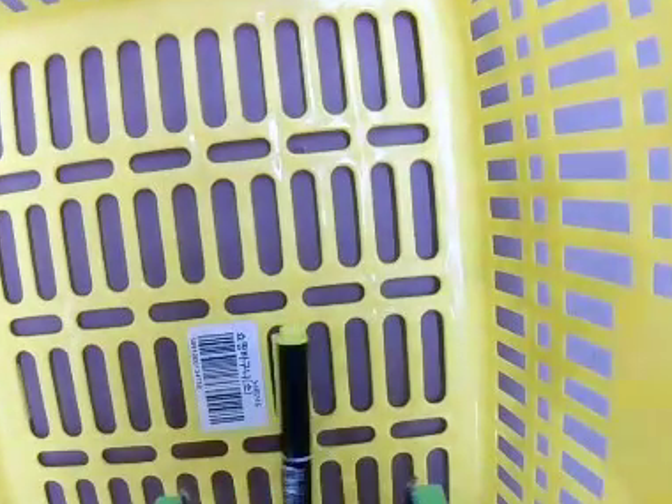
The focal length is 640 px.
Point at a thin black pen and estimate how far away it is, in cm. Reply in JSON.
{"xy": [296, 465], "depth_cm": 22.2}
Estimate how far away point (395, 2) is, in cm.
20.1
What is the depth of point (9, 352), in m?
0.229
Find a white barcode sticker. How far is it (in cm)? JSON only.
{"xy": [229, 379], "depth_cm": 22.9}
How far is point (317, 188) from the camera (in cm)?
21.5
